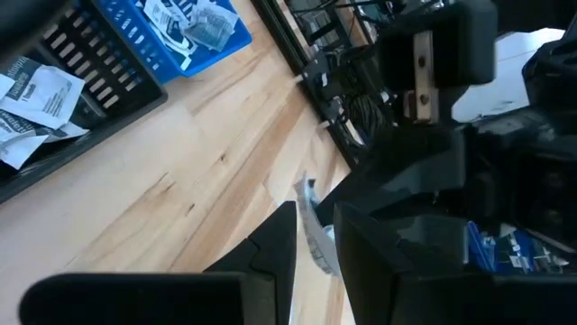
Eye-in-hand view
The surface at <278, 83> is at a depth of 49.8 cm.
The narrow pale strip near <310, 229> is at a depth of 14.3 cm.
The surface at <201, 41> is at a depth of 33.3 cm.
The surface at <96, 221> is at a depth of 19.1 cm.
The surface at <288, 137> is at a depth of 46.2 cm.
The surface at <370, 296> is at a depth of 7.2 cm.
